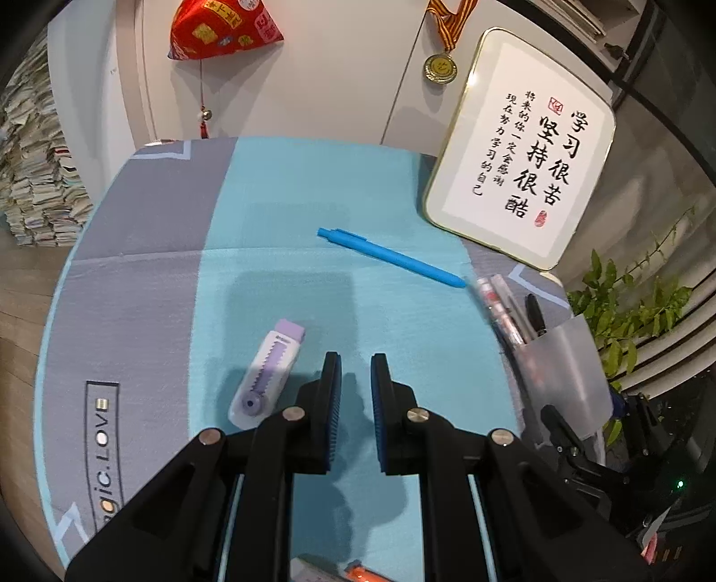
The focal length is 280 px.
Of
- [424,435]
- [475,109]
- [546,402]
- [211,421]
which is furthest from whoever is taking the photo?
[475,109]

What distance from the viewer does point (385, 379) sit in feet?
0.32

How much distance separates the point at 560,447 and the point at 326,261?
0.24 m

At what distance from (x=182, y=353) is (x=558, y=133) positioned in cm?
40.0

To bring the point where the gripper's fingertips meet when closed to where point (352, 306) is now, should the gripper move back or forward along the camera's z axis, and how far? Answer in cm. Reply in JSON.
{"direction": "forward", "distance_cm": 8.1}

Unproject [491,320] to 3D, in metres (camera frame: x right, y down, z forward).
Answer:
(0.123, 0.026, 0.236)

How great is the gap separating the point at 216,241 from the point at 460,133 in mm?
247

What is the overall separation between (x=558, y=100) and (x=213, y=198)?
14.80 inches

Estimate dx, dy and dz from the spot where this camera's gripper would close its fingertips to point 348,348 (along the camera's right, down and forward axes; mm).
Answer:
(-8, 5, 64)

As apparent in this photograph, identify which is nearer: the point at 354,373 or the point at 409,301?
the point at 354,373

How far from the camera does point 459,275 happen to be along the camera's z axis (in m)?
0.25

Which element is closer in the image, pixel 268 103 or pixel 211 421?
pixel 211 421

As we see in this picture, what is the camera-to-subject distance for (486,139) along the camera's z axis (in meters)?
0.22

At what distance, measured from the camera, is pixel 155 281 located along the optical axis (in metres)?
0.18

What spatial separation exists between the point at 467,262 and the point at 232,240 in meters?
0.23

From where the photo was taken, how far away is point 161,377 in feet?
0.49

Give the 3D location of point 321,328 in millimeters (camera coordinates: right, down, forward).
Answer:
(-28, 26, 197)

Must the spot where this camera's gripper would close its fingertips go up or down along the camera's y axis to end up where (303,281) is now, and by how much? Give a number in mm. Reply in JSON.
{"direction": "up", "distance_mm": 43}

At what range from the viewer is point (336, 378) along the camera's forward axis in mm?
104

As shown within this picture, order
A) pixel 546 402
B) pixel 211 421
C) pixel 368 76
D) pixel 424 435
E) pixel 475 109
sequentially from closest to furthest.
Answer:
pixel 424 435, pixel 211 421, pixel 546 402, pixel 475 109, pixel 368 76

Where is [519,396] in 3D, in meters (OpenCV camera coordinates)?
(0.143, 0.093, 0.203)

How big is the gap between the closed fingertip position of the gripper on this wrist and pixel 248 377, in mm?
74

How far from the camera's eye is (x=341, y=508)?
0.447 feet

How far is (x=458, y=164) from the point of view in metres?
0.24

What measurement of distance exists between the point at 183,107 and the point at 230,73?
5.14 inches

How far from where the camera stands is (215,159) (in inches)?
10.43

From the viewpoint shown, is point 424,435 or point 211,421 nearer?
point 424,435
